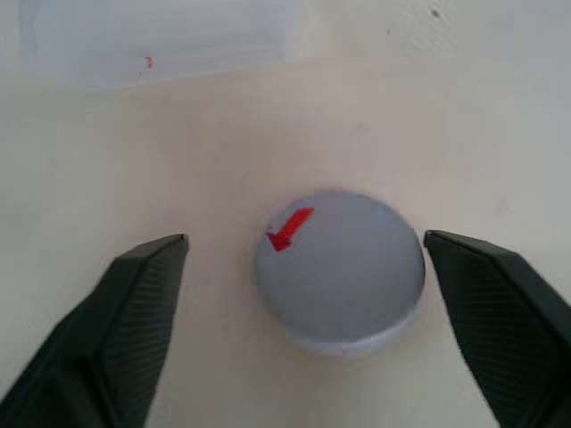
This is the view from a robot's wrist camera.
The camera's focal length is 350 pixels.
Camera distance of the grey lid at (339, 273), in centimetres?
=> 9.6 cm.
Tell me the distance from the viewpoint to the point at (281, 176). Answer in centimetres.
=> 14.2 cm.
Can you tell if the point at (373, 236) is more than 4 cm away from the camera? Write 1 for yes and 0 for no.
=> 1
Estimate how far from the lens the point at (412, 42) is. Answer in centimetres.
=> 18.7 cm.
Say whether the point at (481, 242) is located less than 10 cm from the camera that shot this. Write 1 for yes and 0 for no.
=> 1
